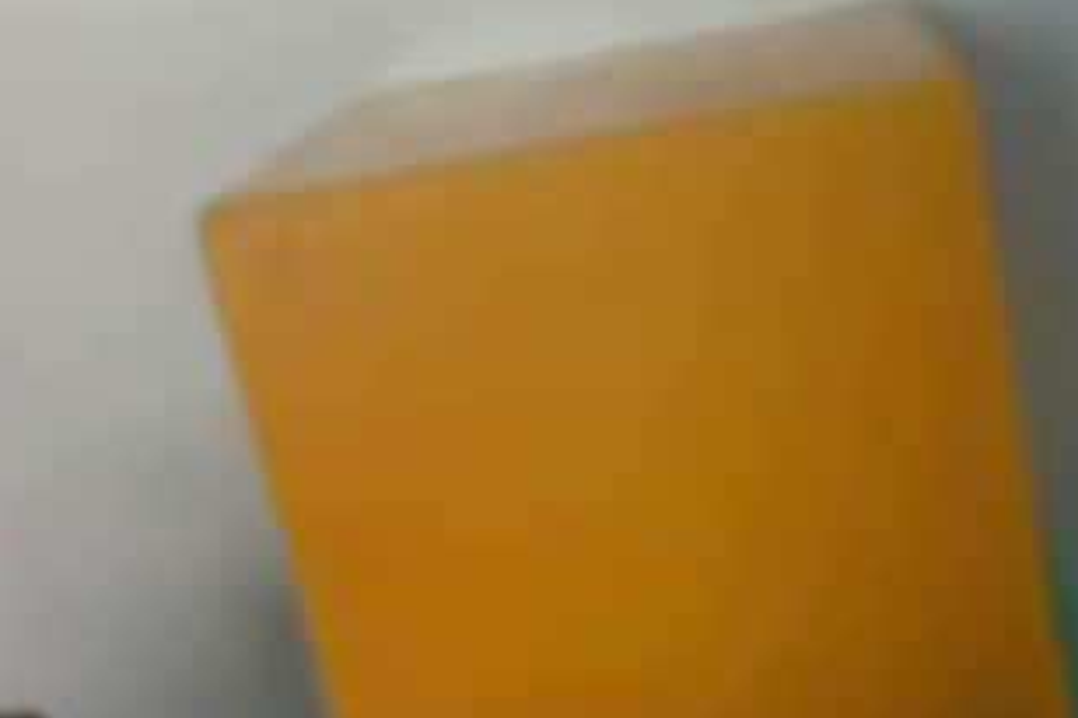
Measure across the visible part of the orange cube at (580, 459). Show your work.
True size ≈ 4.0 cm
Endpoints: (280, 520), (1008, 374)
Size in pixels = √((1008 − 280)² + (520 − 374)²) = 742 px
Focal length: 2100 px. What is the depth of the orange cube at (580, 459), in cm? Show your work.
Depth = focal length × true size ÷ size in pixels = 2100 × 4.0 ÷ 742 = 11.3 cm
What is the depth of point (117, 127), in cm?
14.8
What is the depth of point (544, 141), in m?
0.11
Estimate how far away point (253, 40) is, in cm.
14.8
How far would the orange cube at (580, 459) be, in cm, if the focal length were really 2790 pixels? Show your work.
Depth = focal length × true size ÷ size in pixels = 2790 × 4.0 ÷ 742 = 15.0 cm
